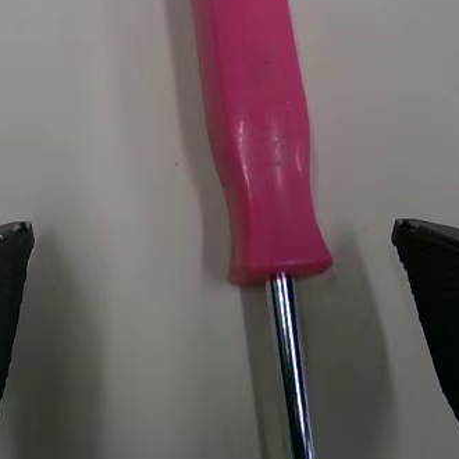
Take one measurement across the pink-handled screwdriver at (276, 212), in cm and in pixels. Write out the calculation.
Actual span ~ 1.6 cm
Edge pixels: (229, 220), (312, 207)
Span in pixels = sqrt((312 - 229)**2 + (220 - 207)**2) = 84 px
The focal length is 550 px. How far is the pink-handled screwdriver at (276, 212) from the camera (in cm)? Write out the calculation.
Distance from the camera = focal length * actual span / span in pixels = 550 * 1.6 / 84 = 10.5 cm
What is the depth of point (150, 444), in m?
0.10
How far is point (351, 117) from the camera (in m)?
0.12
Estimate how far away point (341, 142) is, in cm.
12.1
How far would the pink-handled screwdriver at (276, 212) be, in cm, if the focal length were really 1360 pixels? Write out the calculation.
Distance from the camera = focal length * actual span / span in pixels = 1360 * 1.6 / 84 = 25.9 cm
